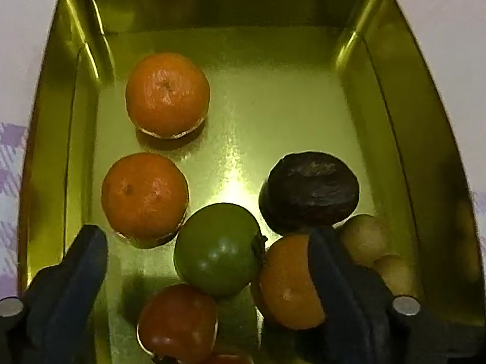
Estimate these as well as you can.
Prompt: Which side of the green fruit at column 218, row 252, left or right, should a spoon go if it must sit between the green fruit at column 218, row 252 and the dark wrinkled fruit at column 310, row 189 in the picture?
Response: right

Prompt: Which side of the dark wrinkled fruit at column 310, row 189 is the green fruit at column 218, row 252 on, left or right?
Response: left

